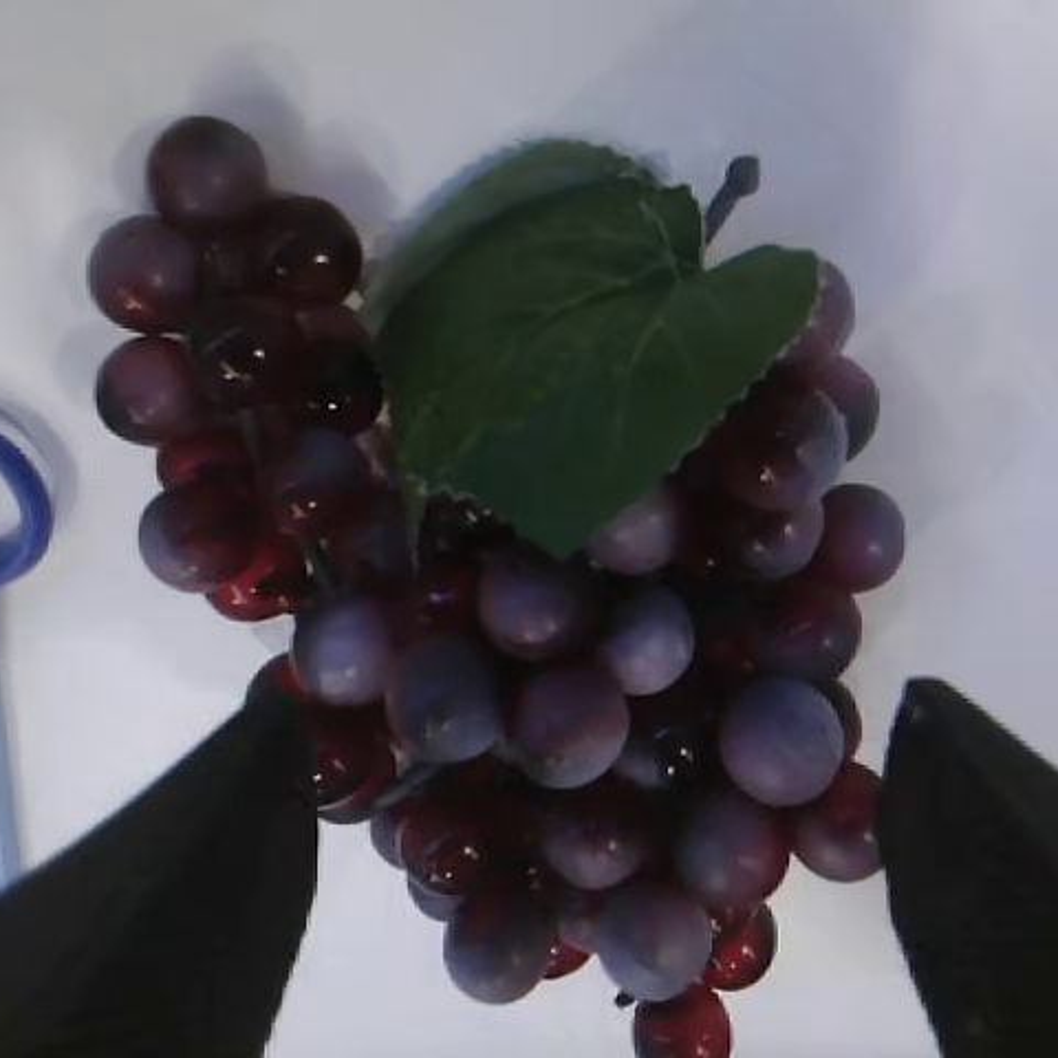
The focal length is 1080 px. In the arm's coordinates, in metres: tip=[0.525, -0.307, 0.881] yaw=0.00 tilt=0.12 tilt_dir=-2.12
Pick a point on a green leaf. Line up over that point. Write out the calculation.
Green leaf: pixel (567, 353)
Where the gripper would land: (604, 529)
Offset right in the picture: about -0.005 m
Offset up in the picture: about 0.026 m
Picture right, in the arm's axes = (cos(yaw), sin(yaw)) = (cos(0.00), sin(0.00)) = (1.000, 0.000)
Picture up, in the arm's axes = (-sin(yaw), cos(yaw)) = (0.000, 1.000)
Move = offset right * picture right + offset up * picture up = -0.005 * (1.000, 0.000) + 0.026 * (0.000, 1.000) = (-0.005, 0.026) m
New position = tip + move = (0.525, -0.307) + (-0.005, 0.026) = (0.520, -0.281) m
Distance to move = sqrt((-0.005)^2 + 0.026^2) = 0.026 m
Lined up to begin with (within 0.02 m)? 0.026 >= 0.02, so no
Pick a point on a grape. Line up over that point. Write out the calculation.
Grape: pixel (779, 737)
Where the gripper would land: (604, 529)
Offset right in the picture: about 0.026 m
Offset up in the picture: about -0.030 m
Picture right, in the arm's axes = (cos(yaw), sin(yaw)) = (cos(0.00), sin(0.00)) = (1.000, 0.000)
Picture up, in the arm's axes = (-sin(yaw), cos(yaw)) = (0.000, 1.000)
Move = offset right * picture right + offset up * picture up = 0.026 * (1.000, 0.000) + (-0.030) * (0.000, 1.000) = (0.026, -0.030) m
New position = tip + move = (0.525, -0.307) + (0.026, -0.030) = (0.551, -0.337) m
Distance to move = sqrt(0.026^2 + (-0.030)^2) = 0.040 m
Lined up to begin with (within 0.02 m)? 0.040 >= 0.02, so no
